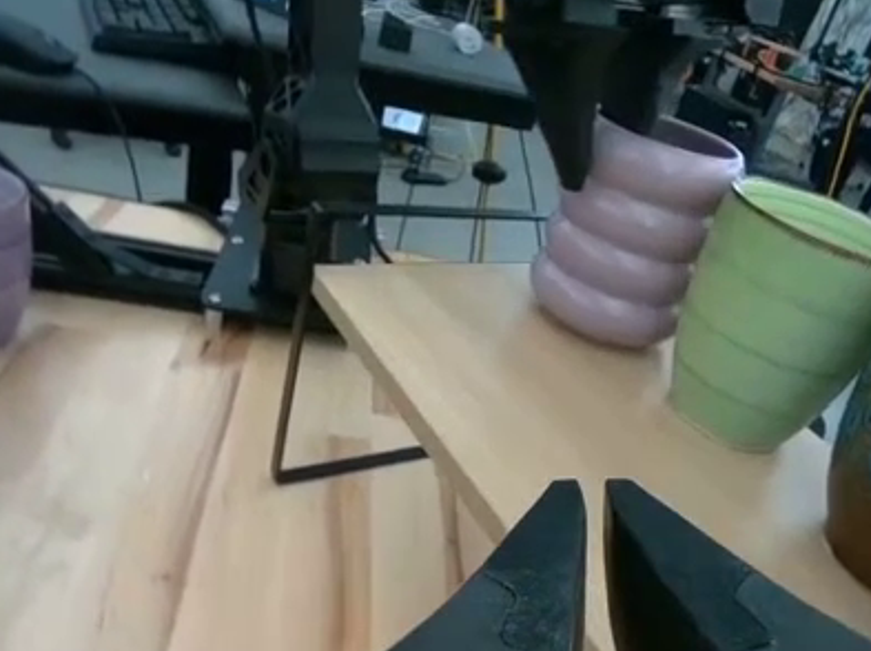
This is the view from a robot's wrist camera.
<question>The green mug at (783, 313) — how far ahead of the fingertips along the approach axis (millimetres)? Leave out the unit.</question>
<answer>176</answer>
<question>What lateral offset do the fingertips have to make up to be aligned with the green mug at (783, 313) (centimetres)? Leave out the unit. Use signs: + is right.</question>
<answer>+8.8</answer>
